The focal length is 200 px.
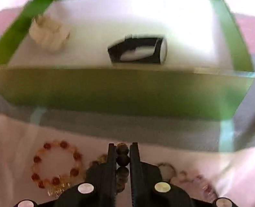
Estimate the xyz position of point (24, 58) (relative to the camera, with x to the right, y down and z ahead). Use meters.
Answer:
(-0.149, -0.065, 0.255)

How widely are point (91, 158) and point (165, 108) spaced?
0.281ft

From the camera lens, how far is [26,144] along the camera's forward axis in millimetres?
197

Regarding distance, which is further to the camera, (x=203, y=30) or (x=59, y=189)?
(x=203, y=30)

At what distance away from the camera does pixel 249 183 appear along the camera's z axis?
153 mm

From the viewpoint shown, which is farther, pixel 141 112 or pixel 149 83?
pixel 141 112

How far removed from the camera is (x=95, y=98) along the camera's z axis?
0.621ft

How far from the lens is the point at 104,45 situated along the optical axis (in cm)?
27.7

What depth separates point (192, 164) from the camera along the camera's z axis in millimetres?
172

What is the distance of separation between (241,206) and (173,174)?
0.247ft

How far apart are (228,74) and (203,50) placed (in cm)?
12.9

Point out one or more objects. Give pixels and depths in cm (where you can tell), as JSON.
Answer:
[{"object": "amber bead bracelet", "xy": [58, 168]}, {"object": "dark brown bead strand", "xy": [122, 160]}, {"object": "open green box", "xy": [113, 95], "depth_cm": 18.1}]

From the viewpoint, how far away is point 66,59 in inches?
10.51

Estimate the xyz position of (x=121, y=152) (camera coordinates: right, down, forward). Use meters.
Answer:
(-0.003, 0.030, 0.121)

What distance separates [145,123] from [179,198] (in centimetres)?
13.2

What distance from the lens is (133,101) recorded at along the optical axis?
0.603 feet

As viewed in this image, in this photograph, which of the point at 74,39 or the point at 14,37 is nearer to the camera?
the point at 14,37

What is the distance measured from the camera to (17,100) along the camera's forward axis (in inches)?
8.62
